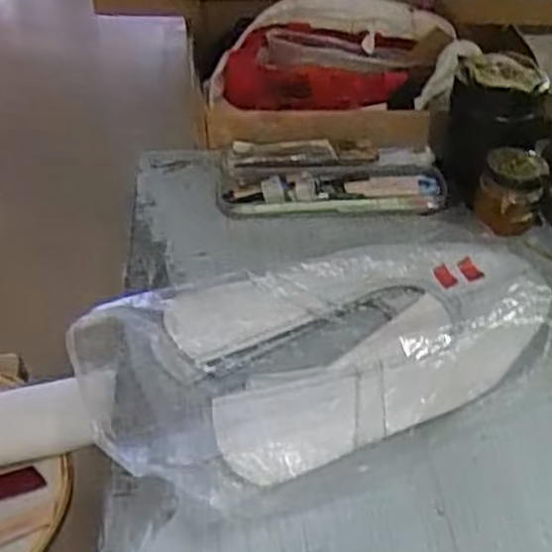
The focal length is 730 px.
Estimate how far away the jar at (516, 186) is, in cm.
67.7
